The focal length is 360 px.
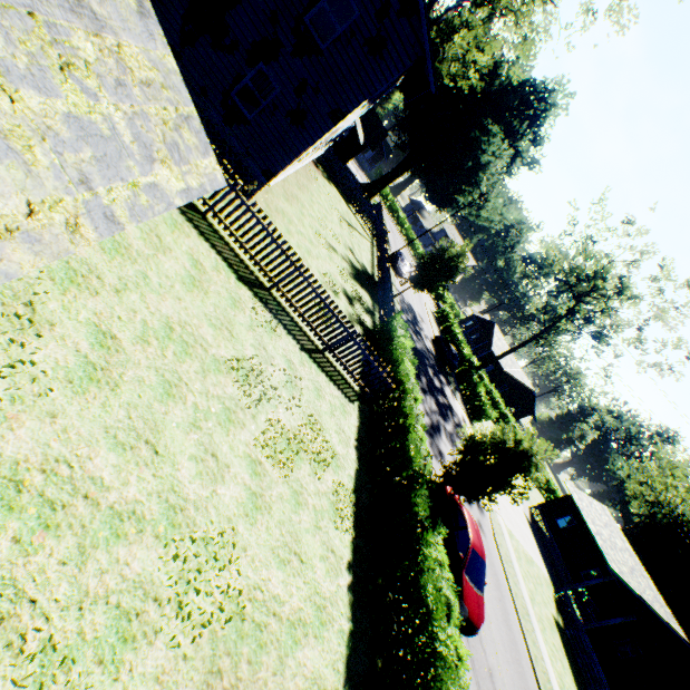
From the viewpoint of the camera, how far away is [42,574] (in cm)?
427

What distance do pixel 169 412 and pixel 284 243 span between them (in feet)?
22.9

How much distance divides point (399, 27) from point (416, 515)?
15.5 metres

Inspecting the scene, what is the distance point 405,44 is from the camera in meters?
12.0

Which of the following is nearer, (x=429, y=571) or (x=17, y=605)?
(x=17, y=605)

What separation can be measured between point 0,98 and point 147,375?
245 inches

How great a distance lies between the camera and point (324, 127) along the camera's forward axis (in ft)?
44.0

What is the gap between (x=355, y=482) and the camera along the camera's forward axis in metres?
11.2

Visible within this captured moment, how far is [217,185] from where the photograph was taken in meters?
2.85

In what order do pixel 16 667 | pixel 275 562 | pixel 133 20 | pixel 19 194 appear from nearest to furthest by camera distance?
pixel 19 194 → pixel 133 20 → pixel 16 667 → pixel 275 562

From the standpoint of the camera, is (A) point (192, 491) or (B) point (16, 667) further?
(A) point (192, 491)

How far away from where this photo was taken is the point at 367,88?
12.7 meters

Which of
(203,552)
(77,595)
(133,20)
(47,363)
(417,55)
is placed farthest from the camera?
(417,55)

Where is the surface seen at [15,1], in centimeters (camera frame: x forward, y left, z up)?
(143, 134, 139)

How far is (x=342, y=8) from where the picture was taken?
16.4 m

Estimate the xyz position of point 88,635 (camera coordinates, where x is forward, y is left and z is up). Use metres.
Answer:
(4.35, 3.12, -3.53)

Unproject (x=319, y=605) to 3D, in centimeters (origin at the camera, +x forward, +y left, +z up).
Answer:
(761, 55, -553)

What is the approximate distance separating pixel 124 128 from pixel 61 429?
4.97 metres

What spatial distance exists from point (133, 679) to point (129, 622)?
0.61 metres

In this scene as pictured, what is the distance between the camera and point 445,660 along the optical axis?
7.49 metres

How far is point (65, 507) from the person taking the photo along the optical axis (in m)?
4.76

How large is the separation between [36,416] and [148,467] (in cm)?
177

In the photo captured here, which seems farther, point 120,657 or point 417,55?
point 417,55
